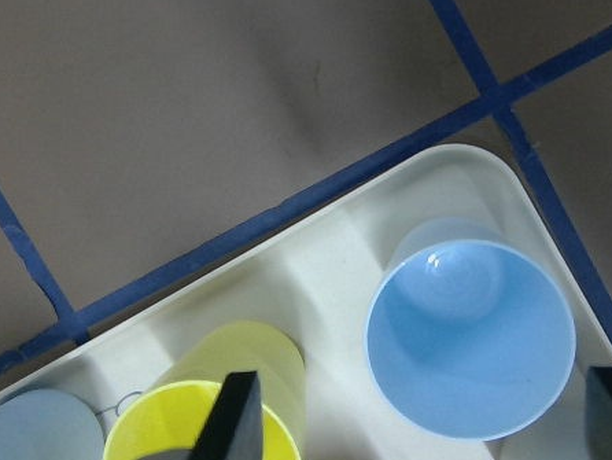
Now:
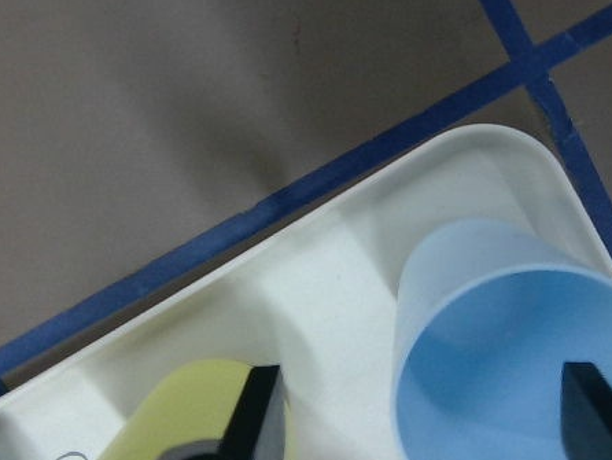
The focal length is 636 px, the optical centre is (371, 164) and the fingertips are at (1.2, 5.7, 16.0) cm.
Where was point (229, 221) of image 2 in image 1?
[262, 214]
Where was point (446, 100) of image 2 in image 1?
[429, 126]
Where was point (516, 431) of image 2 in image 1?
[475, 380]
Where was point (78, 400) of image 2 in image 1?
[143, 350]
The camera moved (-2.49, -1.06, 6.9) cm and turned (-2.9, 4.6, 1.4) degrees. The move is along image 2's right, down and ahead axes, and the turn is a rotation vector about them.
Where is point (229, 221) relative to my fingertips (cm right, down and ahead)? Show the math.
Match in image 1: (262, 214)
Lens distortion: small
Without the rotation = (262, 214) rotated by (2.9, -4.6, -1.4) degrees = (210, 186)
Shift in y = 186 − 221 = -35 px
Pixels from centre = 186 − 164 = 22 px
Depth = (focal length × move down − pixels from centre × move ahead) / shift = (636 × (-1.06) − 22 × 6.9) / (-35) = (-674.16 − 151.8) / (-35) = -825.96 / (-35) = 23.6 cm
Right of the camera = (x − centre x) × depth / focal length = (229 − 371) × 23.6 / 636 = -5.3 cm
Down from the camera = (y − centre y) × depth / focal length = (221 − 164) × 23.6 / 636 = 2.1 cm
From the fingertips = (right, down, depth) − fingertips = (-5.3, 2.1, 23.6) − (1.2, 5.7, 16.0) = (-6.5, -3.6, 7.6) cm
Between the fingers? no
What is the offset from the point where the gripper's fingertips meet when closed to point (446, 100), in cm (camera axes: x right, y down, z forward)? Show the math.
Match in image 1: (429, 126)
Lens distortion: small
Without the rotation = (429, 126) rotated by (2.9, -4.6, -1.4) degrees = (377, 93)
Shift in x = 377 − 446 = -69 px
Pixels from centre = 377 − 371 = 6 px
Depth = (focal length × move right − pixels from centre × move ahead) / shift = (636 × (-2.49) − 6 × 6.9) / (-69) = (-1583.64 − 41.4) / (-69) = -1625.04 / (-69) = 23.6 cm
Right of the camera = (x − centre x) × depth / focal length = (446 − 371) × 23.6 / 636 = 2.8 cm
Down from the camera = (y − centre y) × depth / focal length = (100 − 164) × 23.6 / 636 = -2.4 cm
From the fingertips = (right, down, depth) − fingertips = (2.8, -2.4, 23.6) − (1.2, 5.7, 16.0) = (1.6, -8.1, 7.6) cm
Between the fingers? no
